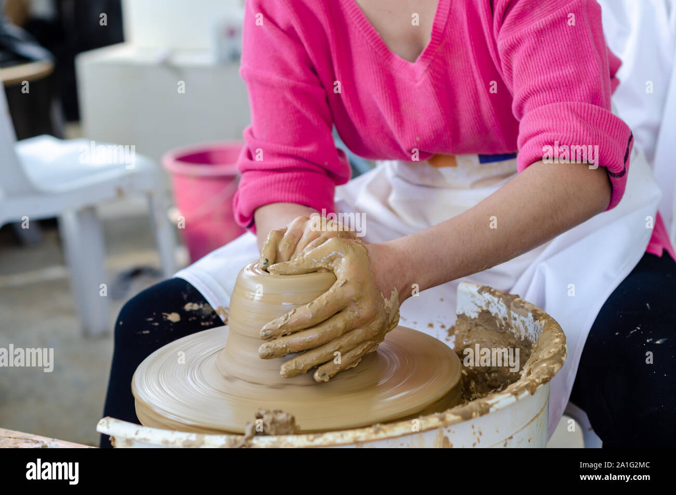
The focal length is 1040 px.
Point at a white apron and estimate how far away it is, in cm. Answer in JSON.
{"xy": [527, 276], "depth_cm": 118.6}
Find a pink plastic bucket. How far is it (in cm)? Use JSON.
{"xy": [205, 194], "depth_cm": 232.1}
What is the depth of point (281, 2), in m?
1.186
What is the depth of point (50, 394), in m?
1.940
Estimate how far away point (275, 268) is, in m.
0.986
